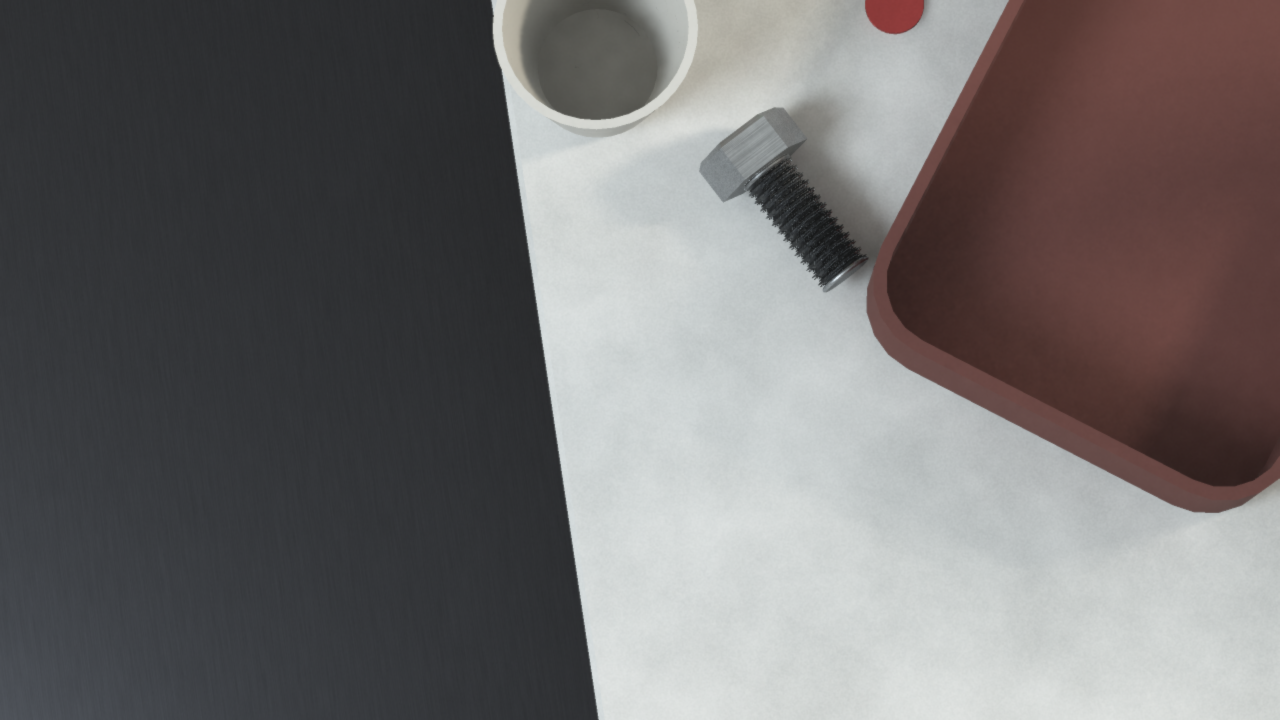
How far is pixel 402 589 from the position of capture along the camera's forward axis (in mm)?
2474

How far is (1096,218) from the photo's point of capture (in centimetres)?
165.8

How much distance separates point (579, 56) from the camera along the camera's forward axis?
1.666 m

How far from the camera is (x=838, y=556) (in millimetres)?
1650

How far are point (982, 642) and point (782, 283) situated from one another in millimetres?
139

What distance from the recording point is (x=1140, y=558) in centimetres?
165.0

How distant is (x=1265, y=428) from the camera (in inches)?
64.96

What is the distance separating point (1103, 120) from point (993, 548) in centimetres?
15.1

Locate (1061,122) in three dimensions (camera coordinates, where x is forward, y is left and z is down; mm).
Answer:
(1662, -144, -81)

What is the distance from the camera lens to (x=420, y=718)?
2466mm

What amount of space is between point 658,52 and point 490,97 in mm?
848

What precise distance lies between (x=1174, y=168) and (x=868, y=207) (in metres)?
0.105

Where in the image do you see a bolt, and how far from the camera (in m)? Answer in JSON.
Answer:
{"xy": [782, 193], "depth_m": 1.643}

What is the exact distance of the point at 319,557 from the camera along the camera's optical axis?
97.48 inches

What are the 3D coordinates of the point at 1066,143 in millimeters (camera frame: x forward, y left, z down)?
(1662, -145, -74)
